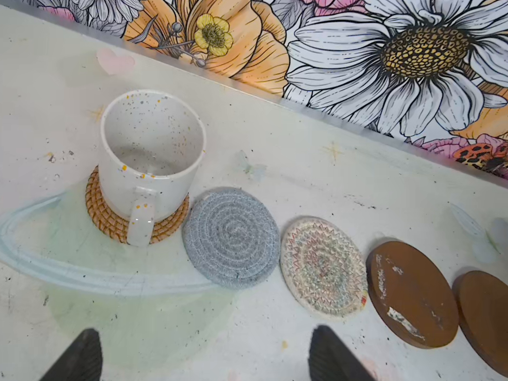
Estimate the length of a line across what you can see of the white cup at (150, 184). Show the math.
Actual size ≈ 12.9 cm
Endpoints: (148, 244), (154, 91)
Size in the image = √((154 − 148)² + (244 − 91)²) = 153 px
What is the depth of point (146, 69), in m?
0.459
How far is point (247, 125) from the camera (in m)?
0.456
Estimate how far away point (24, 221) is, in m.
0.303
